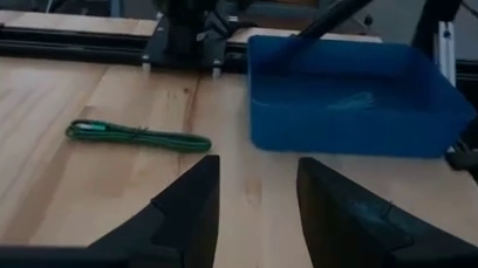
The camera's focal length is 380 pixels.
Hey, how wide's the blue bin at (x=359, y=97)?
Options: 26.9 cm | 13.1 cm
26.9 cm
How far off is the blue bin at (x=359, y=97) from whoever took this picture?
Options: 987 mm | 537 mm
537 mm
